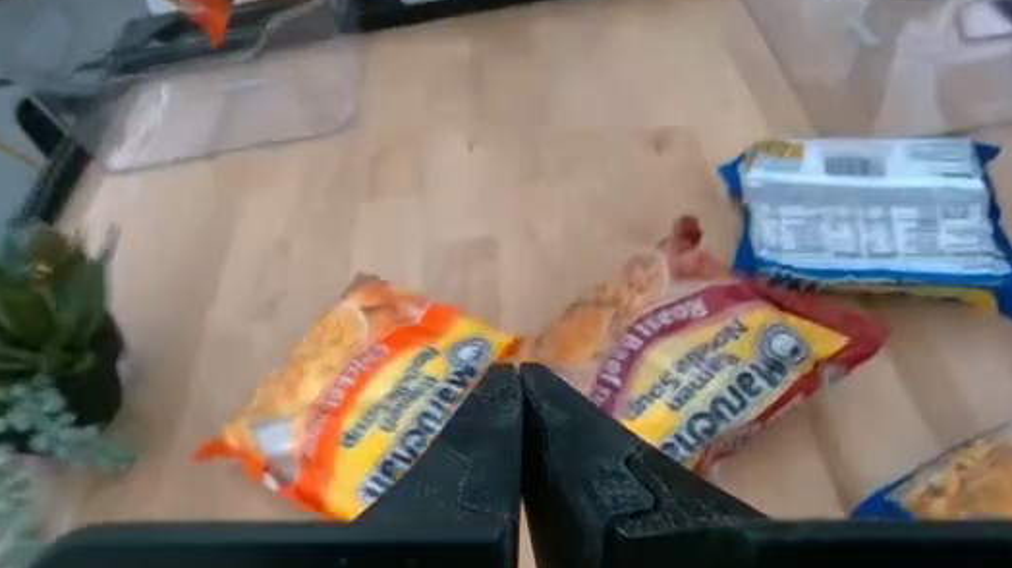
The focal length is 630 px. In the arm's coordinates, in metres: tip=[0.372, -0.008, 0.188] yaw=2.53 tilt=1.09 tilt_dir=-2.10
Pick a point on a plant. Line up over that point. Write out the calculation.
Plant: pixel (14, 344)
Spot straight below the gripper: below the image
Offset right in the image ≈ -0.246 m
Offset up in the image ≈ 0.122 m
Image right, in the arm's axes = (cos(yaw), sin(yaw)) = (cos(2.53), sin(2.53)) = (-0.819, 0.574)
Image up, in the arm's axes = (-sin(yaw), cos(yaw)) = (-0.574, -0.819)
Move = offset right × image right + offset up × image up = -0.246 × (-0.819, 0.574) + 0.122 × (-0.574, -0.819) = (0.131, -0.241) m
New position = tip + move = (0.372, -0.008) + (0.131, -0.241) = (0.503, -0.249) m
Distance to move = √(0.131² + (-0.241)²) = 0.274 m
Lined up to begin with (within 0.02 m)? 0.274 ≥ 0.02, so no
